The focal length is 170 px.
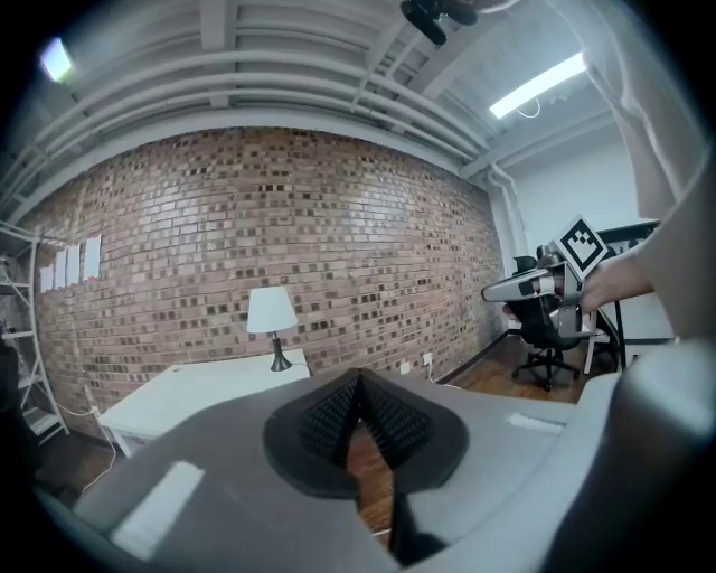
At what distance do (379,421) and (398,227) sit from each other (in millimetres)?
1390

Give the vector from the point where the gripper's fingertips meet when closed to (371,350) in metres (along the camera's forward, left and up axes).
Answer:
(1.025, -0.093, -0.411)

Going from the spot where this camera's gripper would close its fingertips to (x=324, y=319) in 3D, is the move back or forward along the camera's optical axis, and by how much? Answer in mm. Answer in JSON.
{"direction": "forward", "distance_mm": 911}

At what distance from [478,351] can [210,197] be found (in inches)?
113.27

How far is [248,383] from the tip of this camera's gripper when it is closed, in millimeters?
700

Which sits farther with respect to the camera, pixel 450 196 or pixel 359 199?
pixel 450 196

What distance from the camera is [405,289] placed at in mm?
1294

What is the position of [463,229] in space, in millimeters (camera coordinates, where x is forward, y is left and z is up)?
(1738, -1245, 645)

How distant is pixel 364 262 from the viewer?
45.68 inches

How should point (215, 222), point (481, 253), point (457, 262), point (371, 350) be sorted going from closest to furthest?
1. point (215, 222)
2. point (371, 350)
3. point (457, 262)
4. point (481, 253)

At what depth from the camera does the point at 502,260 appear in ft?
7.23

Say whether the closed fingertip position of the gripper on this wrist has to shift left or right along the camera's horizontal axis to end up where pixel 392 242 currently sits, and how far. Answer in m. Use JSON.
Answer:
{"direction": "right", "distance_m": 0.260}

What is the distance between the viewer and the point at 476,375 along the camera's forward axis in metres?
1.42

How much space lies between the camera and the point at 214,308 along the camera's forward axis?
0.76 m

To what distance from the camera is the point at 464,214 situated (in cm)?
179.2

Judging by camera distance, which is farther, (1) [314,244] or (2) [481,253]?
(2) [481,253]

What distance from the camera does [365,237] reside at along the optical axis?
46.32 inches

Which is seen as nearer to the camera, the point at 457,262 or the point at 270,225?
the point at 270,225

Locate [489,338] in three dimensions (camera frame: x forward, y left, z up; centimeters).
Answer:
(185.2, -175.2, -71.5)

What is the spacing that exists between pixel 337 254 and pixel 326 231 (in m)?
0.17

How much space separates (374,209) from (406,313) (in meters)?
0.85

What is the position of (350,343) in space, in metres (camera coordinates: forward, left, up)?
(1.078, 0.045, -0.385)

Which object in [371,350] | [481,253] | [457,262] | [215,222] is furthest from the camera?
[481,253]

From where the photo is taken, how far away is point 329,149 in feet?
3.65

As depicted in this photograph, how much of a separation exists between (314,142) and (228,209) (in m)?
0.83

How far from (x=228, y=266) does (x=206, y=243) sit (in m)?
0.20

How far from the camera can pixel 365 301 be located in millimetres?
1142
